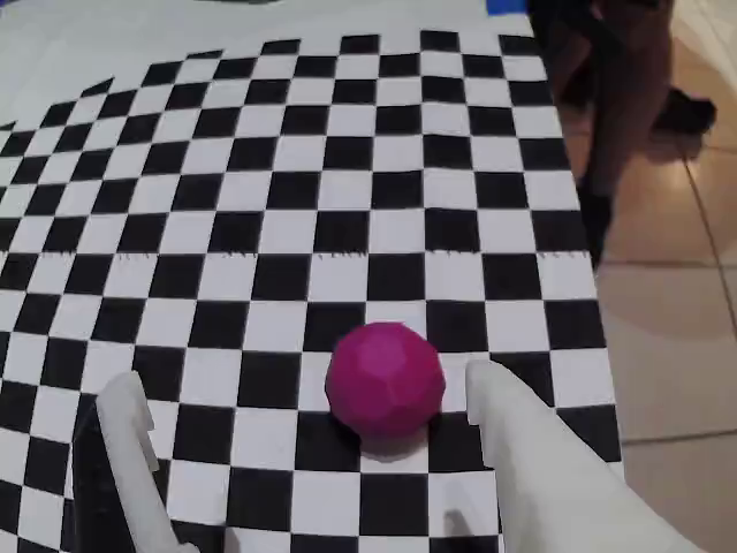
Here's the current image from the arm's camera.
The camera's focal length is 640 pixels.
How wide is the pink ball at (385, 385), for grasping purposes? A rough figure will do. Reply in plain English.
Close to 32 millimeters.
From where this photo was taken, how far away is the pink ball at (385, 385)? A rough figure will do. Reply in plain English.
Its depth is about 162 millimeters.
